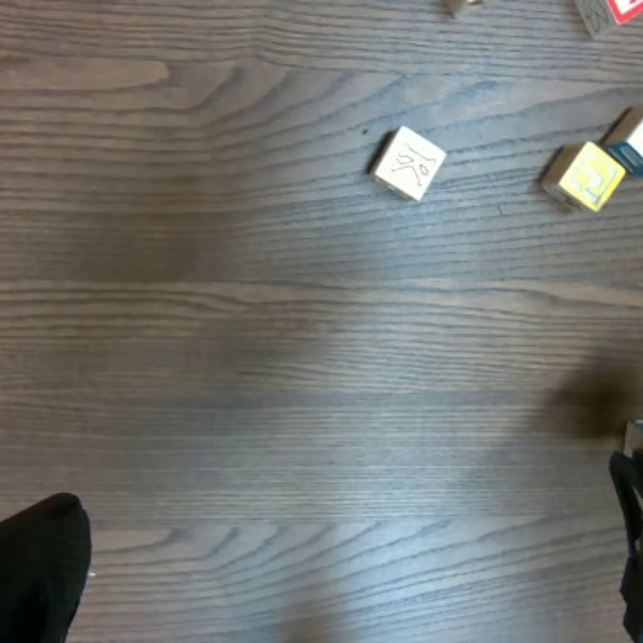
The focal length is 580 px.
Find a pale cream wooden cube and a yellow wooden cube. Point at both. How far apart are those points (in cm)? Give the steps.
Pale cream wooden cube: at (408, 167), depth ≈ 31.5 cm
Yellow wooden cube: at (583, 177), depth ≈ 32.7 cm
Gap in the image plane ≈ 9.9 cm
Depth gap = 32.7 − 31.5 = 1.2 cm
Distance = √(gap in the image plane² + depth gap²) = √(9.9² + 1.2²) = 10.0 cm
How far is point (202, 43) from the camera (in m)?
0.32
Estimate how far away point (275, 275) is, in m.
0.35
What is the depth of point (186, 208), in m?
0.33
